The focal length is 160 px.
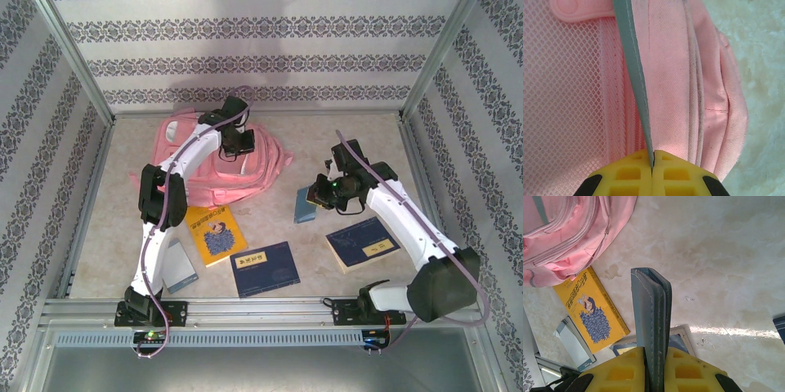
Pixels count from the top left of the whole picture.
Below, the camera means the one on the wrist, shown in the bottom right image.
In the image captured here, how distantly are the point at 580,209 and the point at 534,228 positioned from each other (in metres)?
0.08

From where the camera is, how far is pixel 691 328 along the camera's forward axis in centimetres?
25.8

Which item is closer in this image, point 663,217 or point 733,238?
point 733,238

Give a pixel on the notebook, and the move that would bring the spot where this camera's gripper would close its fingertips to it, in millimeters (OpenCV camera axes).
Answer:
[679,342], offset (40, 41, 168)

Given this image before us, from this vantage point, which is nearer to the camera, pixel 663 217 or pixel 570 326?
pixel 663 217

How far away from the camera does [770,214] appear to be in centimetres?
17.3

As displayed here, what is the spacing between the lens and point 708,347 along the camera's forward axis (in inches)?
9.90

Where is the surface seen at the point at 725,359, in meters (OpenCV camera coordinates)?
(0.108, 0.096, 0.241)

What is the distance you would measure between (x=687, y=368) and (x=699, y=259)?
0.596ft

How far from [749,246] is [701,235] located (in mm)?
61

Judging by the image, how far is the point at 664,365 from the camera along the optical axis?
0.228 ft

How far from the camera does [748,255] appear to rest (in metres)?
0.19

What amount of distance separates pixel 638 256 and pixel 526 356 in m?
0.71

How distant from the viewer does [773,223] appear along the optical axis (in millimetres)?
174

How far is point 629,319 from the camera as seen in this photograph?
0.33 m

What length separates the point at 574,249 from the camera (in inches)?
10.25

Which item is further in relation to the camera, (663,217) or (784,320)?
(663,217)

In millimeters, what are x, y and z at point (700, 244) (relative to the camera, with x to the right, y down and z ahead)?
(63, -70, 219)
